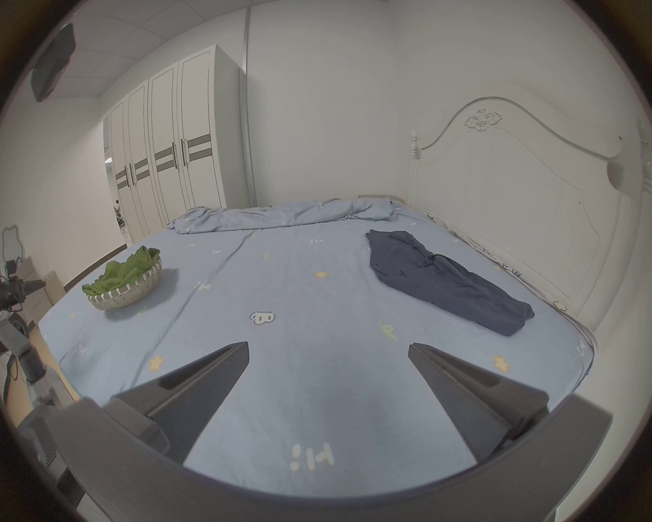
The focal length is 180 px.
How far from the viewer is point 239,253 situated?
605 millimetres

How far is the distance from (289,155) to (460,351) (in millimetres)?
1953

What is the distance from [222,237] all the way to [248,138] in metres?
1.392

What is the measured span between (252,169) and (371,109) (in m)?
1.374

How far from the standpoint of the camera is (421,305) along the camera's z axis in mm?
346

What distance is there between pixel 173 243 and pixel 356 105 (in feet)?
6.309

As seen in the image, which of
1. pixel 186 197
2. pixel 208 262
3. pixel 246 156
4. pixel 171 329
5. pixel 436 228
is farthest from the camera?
pixel 246 156

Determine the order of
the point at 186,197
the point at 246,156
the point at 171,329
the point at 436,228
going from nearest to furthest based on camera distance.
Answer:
the point at 171,329
the point at 436,228
the point at 186,197
the point at 246,156

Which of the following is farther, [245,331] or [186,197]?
[186,197]

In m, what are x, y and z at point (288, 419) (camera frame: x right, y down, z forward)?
(-0.047, 0.195, 0.171)

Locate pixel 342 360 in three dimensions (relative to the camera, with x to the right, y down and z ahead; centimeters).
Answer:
(2.6, 15.1, 25.0)

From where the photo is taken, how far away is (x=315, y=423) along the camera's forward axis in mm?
168

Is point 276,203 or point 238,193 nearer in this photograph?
point 238,193

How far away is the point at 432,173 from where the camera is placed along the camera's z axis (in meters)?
0.924

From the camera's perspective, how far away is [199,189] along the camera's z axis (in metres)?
1.279

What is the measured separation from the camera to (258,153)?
5.230ft

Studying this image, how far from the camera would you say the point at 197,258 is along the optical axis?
0.582 m

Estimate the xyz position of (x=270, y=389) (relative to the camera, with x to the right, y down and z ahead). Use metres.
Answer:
(-0.078, 0.178, 0.208)

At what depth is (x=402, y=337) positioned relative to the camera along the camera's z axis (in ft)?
0.915

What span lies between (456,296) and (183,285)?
0.710 m

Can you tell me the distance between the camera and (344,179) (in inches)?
68.62

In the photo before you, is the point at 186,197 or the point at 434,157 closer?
the point at 434,157

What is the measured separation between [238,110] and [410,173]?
5.828 ft
